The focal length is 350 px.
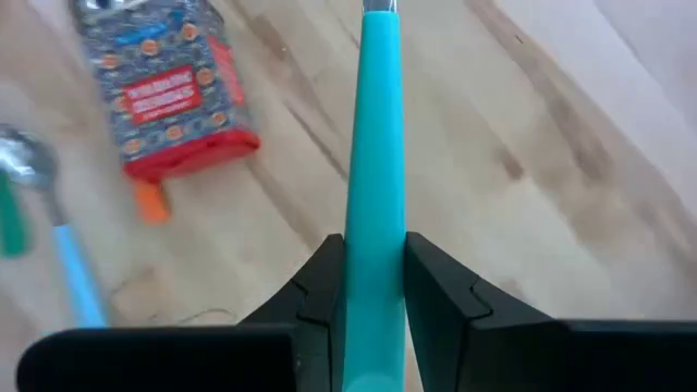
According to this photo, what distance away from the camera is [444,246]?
213 mm

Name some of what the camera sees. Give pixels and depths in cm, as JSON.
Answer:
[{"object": "teal utensil handle", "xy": [375, 120], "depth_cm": 10.7}]

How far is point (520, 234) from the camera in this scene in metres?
0.210

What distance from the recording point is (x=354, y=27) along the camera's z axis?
21.0cm

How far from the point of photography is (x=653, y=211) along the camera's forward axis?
0.204 m

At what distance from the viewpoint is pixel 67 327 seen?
0.232m

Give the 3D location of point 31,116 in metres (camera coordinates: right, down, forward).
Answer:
(-0.204, -0.050, 0.226)

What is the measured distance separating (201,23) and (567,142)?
0.210m

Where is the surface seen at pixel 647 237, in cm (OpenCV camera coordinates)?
(17.5, 2.5, 20.5)

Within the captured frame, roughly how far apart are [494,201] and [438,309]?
5.87 inches

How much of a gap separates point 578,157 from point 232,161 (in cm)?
20.6

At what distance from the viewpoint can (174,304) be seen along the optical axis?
0.226 meters

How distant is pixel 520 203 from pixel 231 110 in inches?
6.67

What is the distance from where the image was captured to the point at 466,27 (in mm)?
206

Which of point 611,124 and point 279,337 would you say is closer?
point 279,337

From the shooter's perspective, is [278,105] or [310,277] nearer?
[310,277]

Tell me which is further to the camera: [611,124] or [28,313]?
[28,313]

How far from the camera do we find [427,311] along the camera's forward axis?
0.086 metres
